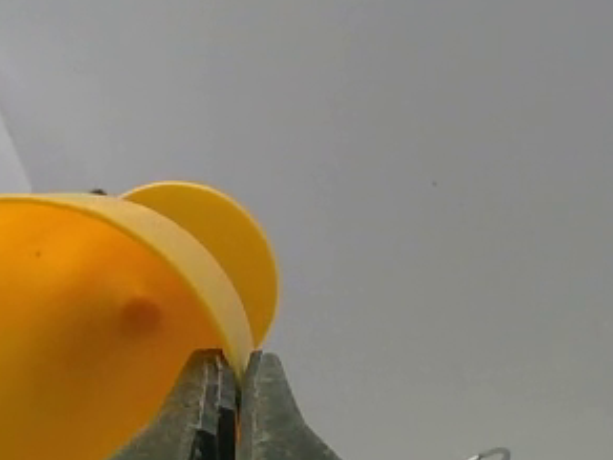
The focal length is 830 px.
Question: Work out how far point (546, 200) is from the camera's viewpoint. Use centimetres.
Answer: 72 cm.

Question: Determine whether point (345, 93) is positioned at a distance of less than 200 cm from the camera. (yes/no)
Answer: Yes.

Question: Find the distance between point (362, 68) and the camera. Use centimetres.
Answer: 78 cm.

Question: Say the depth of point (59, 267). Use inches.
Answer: 7 in.

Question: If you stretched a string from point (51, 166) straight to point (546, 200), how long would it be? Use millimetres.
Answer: 667 mm.

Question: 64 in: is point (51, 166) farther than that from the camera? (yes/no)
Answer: No.

